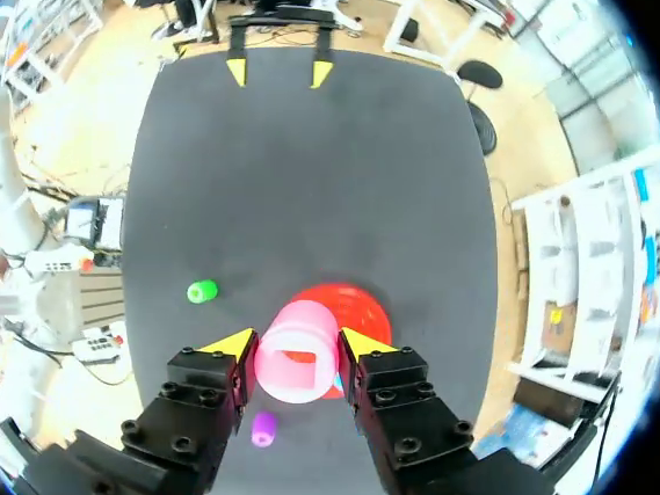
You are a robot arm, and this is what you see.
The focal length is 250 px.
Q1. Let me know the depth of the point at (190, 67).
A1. 0.335 m

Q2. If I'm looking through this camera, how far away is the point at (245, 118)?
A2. 0.344 m

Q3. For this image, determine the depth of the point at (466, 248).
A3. 0.379 m

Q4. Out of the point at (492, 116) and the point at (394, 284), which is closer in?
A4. the point at (394, 284)

